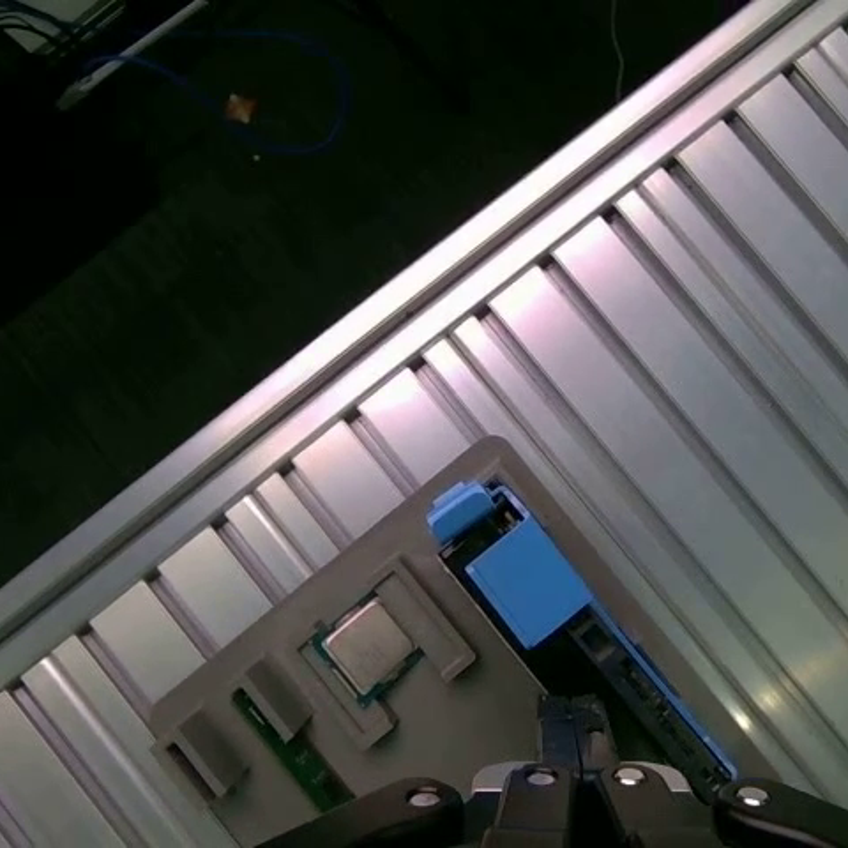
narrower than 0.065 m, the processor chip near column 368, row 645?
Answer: Yes.
